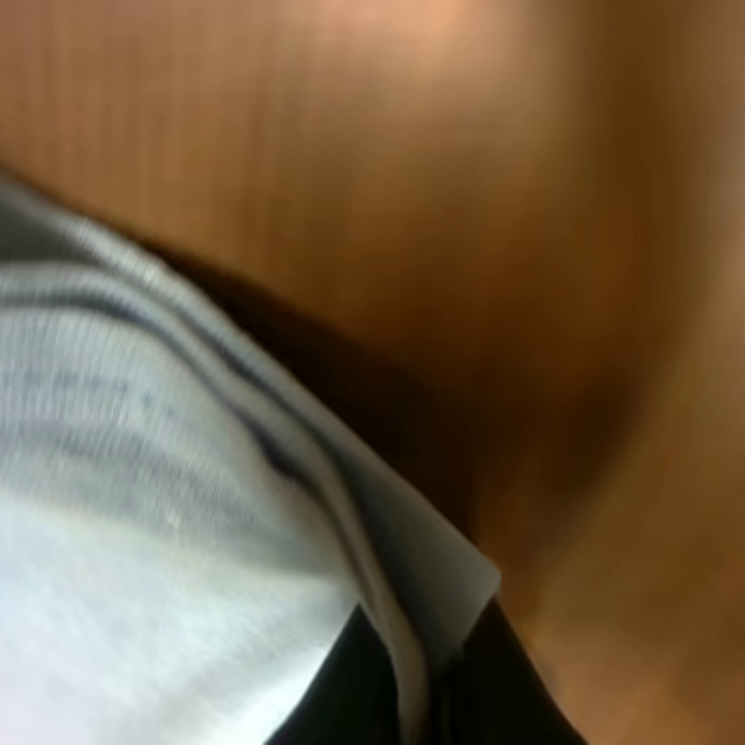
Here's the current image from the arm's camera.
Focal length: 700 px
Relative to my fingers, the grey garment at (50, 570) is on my left.
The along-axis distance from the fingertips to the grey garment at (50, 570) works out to 1.3 centimetres.
